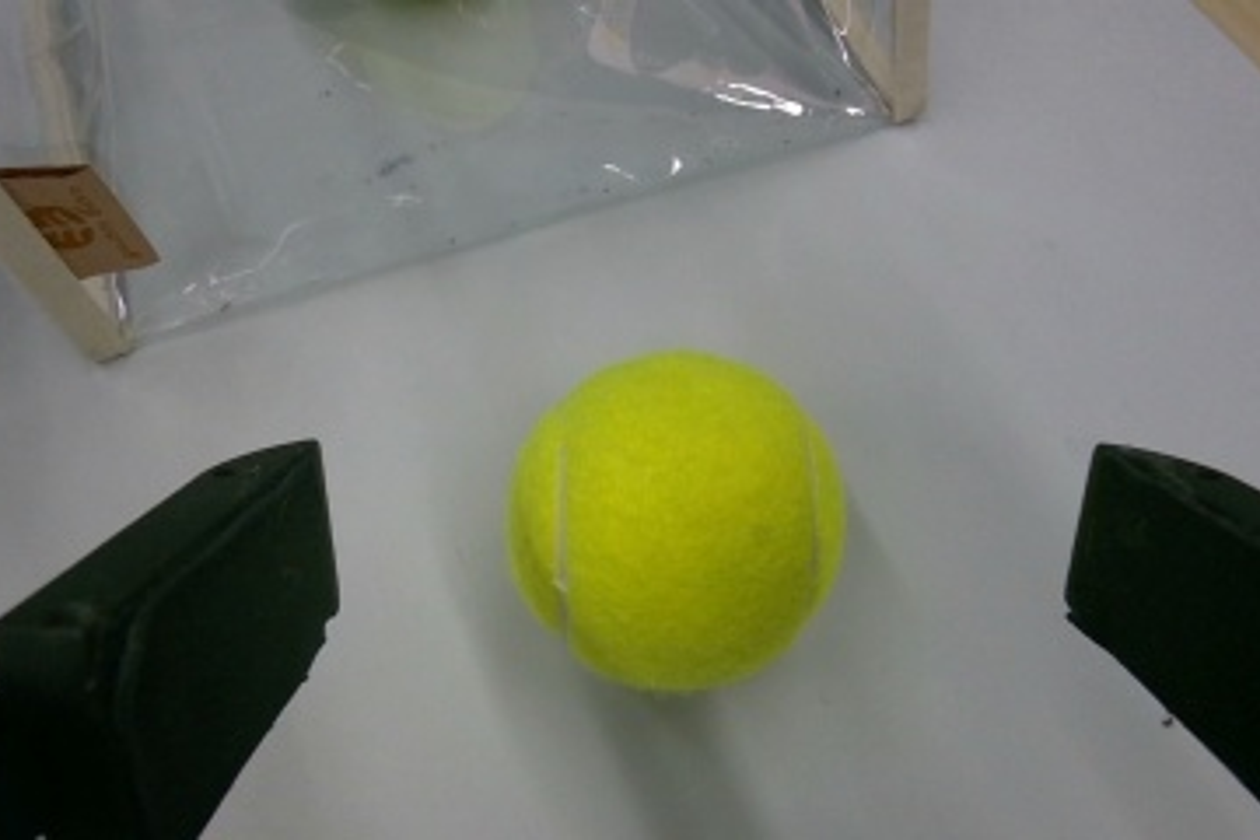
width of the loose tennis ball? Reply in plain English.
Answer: About 60 mm across.
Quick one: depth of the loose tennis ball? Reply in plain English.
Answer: That's 123 mm.
